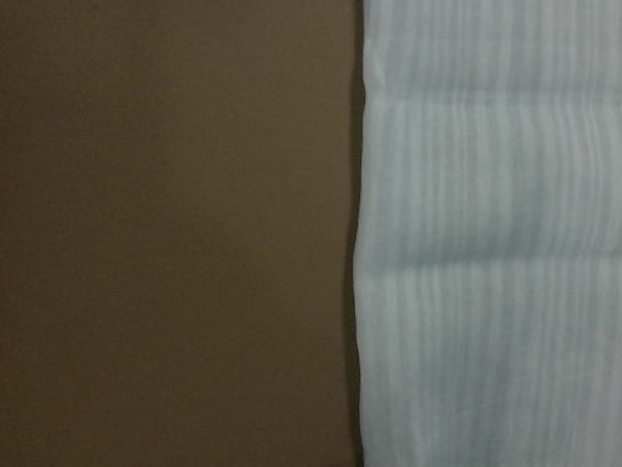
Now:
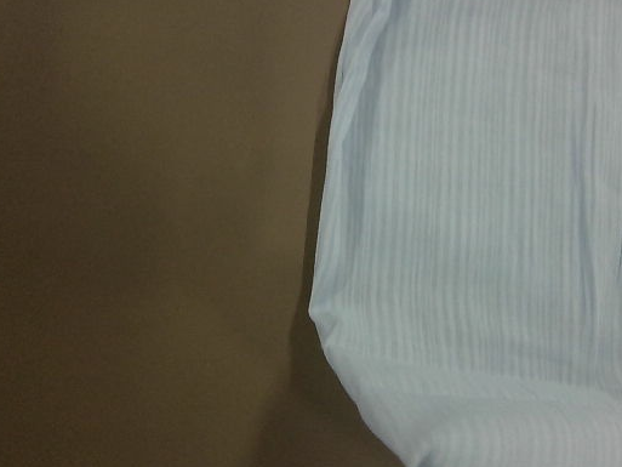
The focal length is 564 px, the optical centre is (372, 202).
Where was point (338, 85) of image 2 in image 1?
out of view
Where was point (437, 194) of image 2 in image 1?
out of view
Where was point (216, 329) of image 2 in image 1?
[187, 18]
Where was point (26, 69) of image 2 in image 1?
out of view
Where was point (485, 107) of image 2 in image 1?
out of view
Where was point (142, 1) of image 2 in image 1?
out of view
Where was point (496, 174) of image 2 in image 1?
out of view
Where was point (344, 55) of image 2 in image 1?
out of view
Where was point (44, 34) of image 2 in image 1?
out of view
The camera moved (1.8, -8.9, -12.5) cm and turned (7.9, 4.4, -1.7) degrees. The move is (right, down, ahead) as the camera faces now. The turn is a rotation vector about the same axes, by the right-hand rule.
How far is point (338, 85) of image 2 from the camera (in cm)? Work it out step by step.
Match in image 1: out of view, so can't triangulate
Depth by eye ≈ 28.2 cm
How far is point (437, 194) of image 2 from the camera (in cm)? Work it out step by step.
Match in image 1: out of view, so can't triangulate
Depth by eye ≈ 29.0 cm
